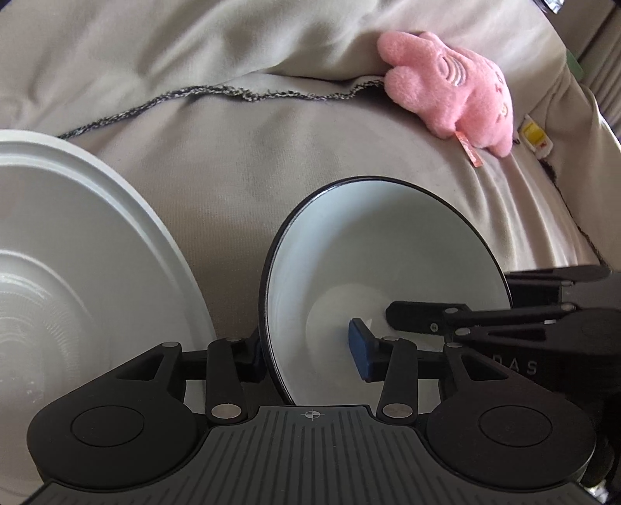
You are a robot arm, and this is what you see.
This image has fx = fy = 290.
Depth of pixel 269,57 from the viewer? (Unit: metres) Depth: 0.230 m.
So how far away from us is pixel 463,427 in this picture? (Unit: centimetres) The camera is 5.0 cm from pixel 463,427.
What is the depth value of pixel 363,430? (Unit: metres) Roughly 0.054 m.
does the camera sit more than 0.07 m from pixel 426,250 yes
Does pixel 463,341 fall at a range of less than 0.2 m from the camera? yes
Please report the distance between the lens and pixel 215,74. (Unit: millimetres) Looks like 216 mm.
